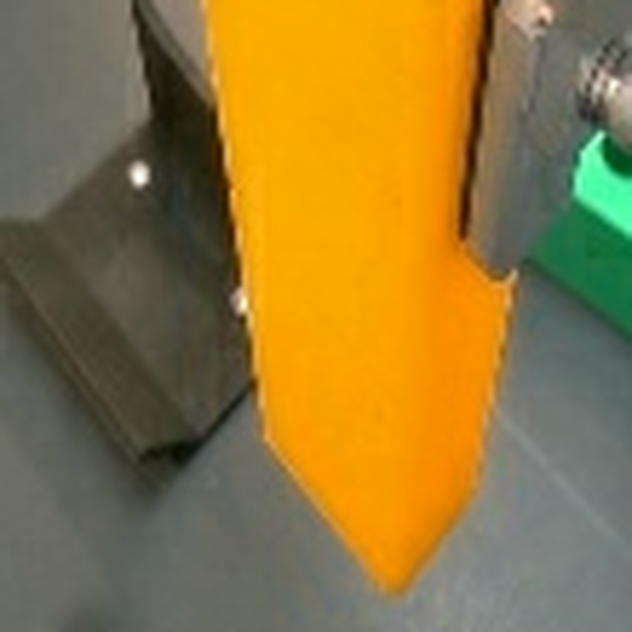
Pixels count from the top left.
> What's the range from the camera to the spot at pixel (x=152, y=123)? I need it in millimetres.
452 mm
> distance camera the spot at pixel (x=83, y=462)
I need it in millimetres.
392 mm
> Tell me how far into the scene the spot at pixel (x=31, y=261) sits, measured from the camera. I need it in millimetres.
401 mm
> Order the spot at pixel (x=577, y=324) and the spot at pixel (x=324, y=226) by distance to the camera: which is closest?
The spot at pixel (x=324, y=226)
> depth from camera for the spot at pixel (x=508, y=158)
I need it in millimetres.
115 mm
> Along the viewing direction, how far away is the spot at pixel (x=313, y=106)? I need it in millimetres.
132 mm
